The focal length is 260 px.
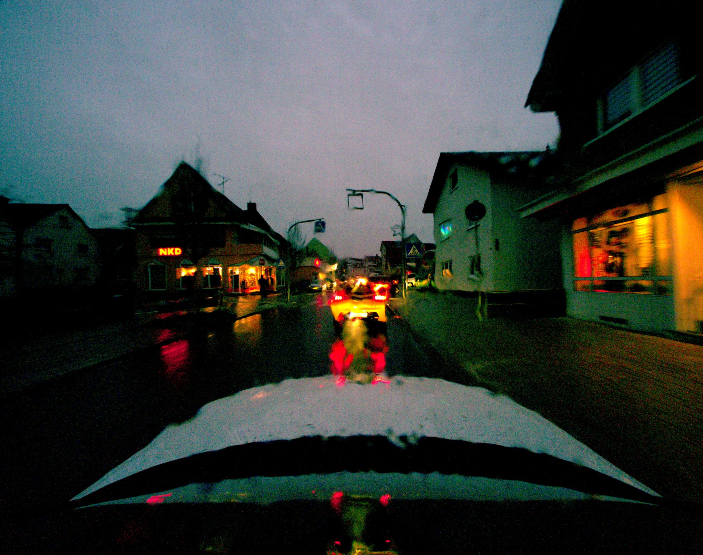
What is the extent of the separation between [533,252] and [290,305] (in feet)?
51.4

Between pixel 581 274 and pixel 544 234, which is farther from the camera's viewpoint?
pixel 544 234

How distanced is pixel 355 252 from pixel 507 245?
8.44m

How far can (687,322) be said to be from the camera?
15.9 feet

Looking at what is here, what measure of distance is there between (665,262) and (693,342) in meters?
1.47

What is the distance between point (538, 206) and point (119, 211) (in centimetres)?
1532

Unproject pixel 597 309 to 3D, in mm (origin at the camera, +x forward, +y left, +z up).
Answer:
(6889, -6313, -873)

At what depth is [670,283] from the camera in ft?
16.2

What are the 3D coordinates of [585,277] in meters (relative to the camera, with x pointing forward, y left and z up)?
(7.30, -6.36, -0.04)

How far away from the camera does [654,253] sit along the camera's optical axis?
18.1 ft

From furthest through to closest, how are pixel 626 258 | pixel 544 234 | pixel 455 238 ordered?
pixel 455 238 → pixel 544 234 → pixel 626 258

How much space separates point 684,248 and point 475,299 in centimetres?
877

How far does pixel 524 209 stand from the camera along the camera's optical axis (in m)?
8.17

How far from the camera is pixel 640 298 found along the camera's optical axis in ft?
18.9

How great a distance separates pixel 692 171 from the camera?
14.9 feet

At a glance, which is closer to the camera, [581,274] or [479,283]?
[581,274]

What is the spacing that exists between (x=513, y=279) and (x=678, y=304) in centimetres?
745

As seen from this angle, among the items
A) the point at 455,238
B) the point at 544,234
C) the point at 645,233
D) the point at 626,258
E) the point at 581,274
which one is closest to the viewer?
the point at 645,233

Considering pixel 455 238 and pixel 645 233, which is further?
pixel 455 238

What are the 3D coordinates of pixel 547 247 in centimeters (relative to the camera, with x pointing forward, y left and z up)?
(1232, -894, 132)

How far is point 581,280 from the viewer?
24.6 feet

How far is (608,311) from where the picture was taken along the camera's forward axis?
6.56 m

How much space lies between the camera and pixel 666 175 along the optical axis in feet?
14.9
